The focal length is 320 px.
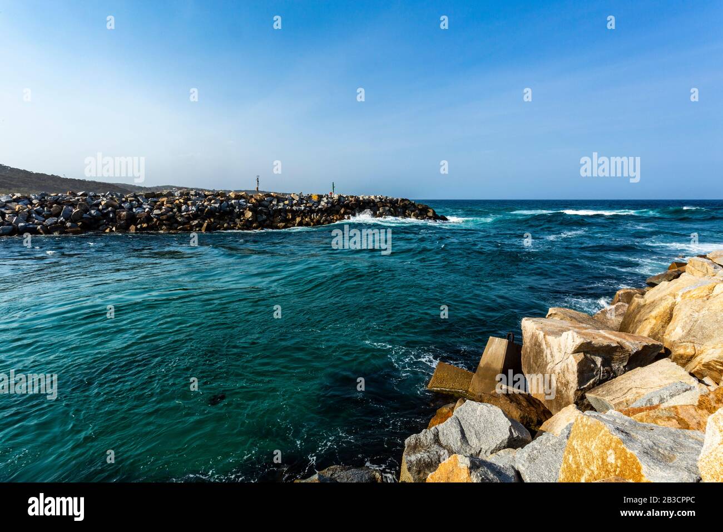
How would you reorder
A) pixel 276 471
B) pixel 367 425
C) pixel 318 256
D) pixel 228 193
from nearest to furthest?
pixel 276 471
pixel 367 425
pixel 318 256
pixel 228 193

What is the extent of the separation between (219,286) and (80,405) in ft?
30.2

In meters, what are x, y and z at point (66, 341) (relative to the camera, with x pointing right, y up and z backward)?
(-9.57, -2.44, -10.23)

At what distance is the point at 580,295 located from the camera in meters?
15.6

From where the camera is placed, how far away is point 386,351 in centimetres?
1033

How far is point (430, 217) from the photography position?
55.4 metres

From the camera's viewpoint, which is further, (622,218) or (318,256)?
(622,218)

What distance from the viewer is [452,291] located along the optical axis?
16.3 meters

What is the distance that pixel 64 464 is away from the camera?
19.8 feet

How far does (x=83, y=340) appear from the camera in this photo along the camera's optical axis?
10.3 metres

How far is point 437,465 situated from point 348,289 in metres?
11.6

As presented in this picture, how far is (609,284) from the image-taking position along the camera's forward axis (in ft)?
57.6

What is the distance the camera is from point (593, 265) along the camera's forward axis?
22250 millimetres

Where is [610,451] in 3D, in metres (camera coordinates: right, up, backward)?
(2.72, -2.02, -3.44)

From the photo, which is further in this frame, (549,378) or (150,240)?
(150,240)

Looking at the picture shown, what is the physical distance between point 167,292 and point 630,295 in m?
20.0

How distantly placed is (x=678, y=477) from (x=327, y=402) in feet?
21.2

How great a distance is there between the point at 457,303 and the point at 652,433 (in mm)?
10763

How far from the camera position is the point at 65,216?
3178 centimetres

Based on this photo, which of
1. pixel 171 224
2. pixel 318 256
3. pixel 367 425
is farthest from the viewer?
pixel 171 224

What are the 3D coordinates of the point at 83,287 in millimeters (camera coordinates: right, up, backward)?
(-13622, -1048, -15430)

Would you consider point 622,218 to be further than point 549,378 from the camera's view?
Yes
